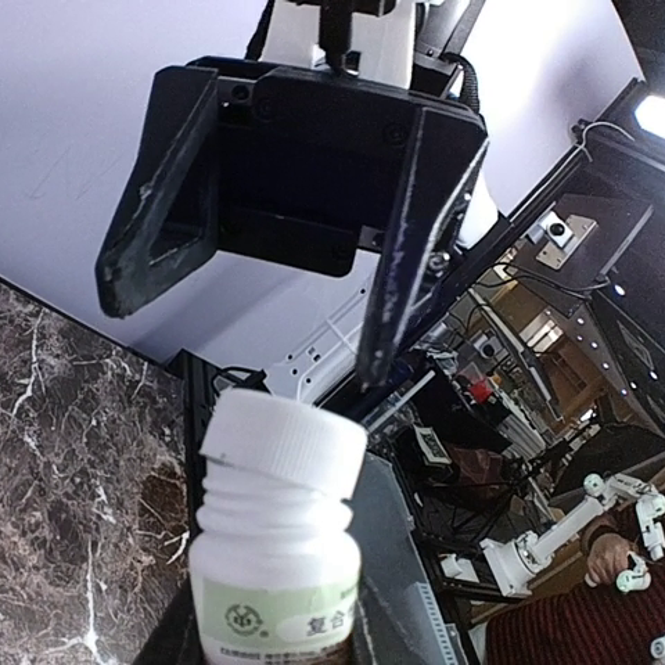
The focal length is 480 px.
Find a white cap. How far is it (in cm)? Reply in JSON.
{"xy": [259, 432], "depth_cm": 6.8}
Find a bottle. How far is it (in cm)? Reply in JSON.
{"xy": [275, 560], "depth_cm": 6.4}
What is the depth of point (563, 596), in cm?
77.0
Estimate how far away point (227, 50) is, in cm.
52.3
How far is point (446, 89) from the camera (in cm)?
20.0
